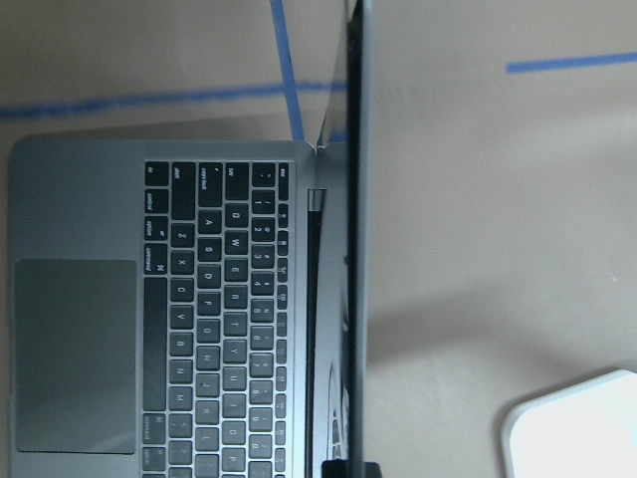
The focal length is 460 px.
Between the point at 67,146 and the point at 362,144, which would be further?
the point at 67,146

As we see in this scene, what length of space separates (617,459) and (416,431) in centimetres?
21.1

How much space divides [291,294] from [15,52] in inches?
10.03

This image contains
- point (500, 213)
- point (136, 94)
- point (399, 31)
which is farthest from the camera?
point (500, 213)

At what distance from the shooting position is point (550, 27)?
0.437m

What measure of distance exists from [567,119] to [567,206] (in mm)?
84

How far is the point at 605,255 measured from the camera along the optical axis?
460 millimetres

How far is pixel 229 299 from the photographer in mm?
313

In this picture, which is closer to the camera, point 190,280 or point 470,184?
point 190,280

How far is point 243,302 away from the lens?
0.314m

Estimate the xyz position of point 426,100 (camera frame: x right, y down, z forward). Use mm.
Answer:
(94, -124, 404)

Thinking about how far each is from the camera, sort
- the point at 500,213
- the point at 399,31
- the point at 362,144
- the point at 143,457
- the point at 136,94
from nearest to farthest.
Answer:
the point at 362,144, the point at 143,457, the point at 136,94, the point at 399,31, the point at 500,213

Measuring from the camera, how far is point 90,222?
312 mm

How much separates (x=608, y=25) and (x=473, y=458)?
17.30 inches

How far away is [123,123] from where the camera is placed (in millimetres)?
339

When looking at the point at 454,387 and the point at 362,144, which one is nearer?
the point at 362,144

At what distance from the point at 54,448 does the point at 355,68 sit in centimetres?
32.3

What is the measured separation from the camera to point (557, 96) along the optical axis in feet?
1.446

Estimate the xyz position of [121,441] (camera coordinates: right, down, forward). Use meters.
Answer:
(-0.131, 0.133, 0.308)

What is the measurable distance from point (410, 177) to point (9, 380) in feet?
1.109

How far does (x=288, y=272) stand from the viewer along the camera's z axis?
31.5 centimetres

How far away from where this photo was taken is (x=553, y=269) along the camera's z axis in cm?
44.4

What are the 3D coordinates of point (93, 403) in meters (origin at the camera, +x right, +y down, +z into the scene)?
(-0.151, 0.108, 0.308)
